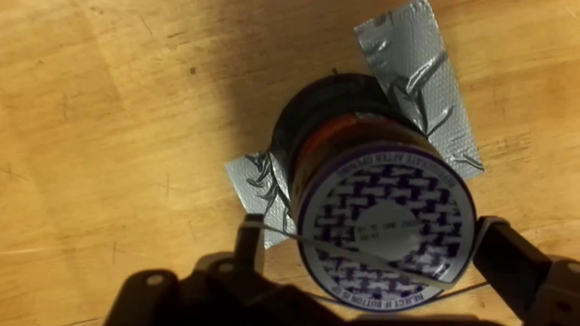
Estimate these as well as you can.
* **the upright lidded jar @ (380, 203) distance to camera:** 13.4 cm
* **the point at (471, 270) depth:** 30.4 cm
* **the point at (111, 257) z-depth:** 31.1 cm
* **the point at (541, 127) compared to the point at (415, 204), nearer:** the point at (415, 204)
